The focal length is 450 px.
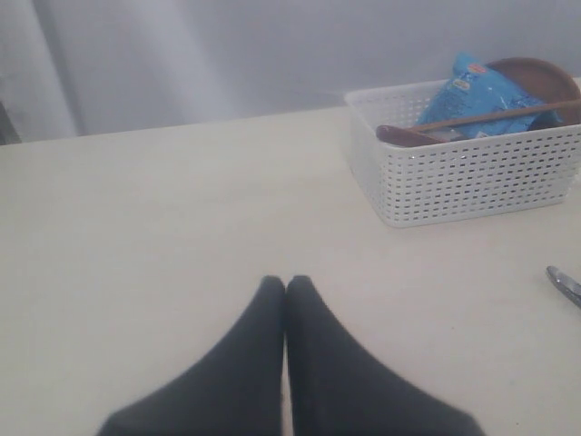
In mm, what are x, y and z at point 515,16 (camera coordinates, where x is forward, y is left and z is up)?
(722, -362, 289)

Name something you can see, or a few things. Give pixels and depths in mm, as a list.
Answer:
- basket [463, 177]: 450 mm
- bare table [164, 228]: 491 mm

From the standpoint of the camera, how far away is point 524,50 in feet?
2.49

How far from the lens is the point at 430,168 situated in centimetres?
43.9

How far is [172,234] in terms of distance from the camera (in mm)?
481

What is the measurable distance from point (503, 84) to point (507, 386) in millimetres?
324

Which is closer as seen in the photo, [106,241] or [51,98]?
[106,241]

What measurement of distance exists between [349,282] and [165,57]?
1.487 ft

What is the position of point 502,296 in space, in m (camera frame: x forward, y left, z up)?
(0.382, -0.181, -0.084)

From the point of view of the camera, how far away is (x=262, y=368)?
73mm

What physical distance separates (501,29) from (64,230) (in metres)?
0.71

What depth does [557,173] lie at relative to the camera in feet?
1.53

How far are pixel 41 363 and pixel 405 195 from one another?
35.5 centimetres

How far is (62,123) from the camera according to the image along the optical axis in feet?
2.28

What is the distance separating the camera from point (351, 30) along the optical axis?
690 millimetres

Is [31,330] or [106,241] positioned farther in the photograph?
[106,241]

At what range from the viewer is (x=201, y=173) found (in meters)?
0.59

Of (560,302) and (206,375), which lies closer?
(206,375)
